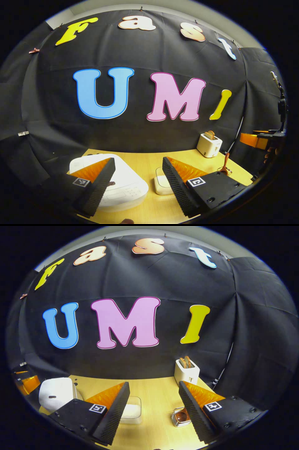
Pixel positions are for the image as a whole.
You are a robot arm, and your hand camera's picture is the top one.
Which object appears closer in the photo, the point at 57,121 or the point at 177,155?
the point at 57,121

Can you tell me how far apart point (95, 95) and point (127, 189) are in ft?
1.65

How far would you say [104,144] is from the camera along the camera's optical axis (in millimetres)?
603

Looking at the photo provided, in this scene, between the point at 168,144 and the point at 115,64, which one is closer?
the point at 115,64

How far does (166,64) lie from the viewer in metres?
0.48

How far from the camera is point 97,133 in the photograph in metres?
0.56

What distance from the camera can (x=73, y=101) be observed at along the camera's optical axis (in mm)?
443

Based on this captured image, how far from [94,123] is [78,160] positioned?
10.82 inches

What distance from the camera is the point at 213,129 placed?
0.71 meters

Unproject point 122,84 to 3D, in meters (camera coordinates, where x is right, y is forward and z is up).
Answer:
(-0.135, 0.476, 0.157)

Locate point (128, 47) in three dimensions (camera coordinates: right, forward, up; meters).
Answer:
(-0.098, 0.423, 0.396)

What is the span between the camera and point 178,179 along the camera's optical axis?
77 millimetres

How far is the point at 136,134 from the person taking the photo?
60.5cm

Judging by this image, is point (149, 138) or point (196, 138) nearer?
point (149, 138)

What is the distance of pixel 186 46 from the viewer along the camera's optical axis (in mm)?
464

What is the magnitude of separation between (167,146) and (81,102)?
0.66 meters

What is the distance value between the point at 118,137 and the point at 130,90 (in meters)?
0.34
